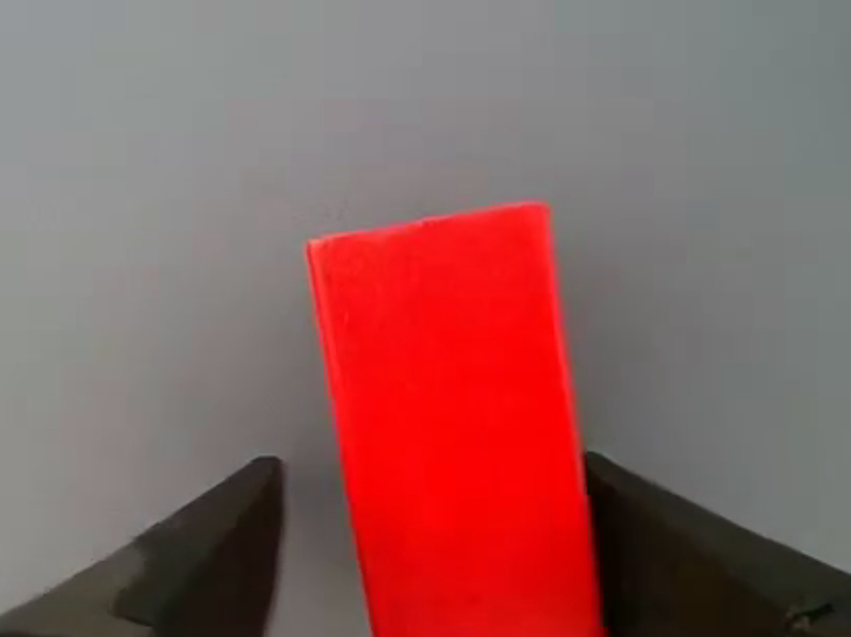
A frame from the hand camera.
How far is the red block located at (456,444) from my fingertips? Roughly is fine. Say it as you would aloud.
Twenty-eight millimetres.

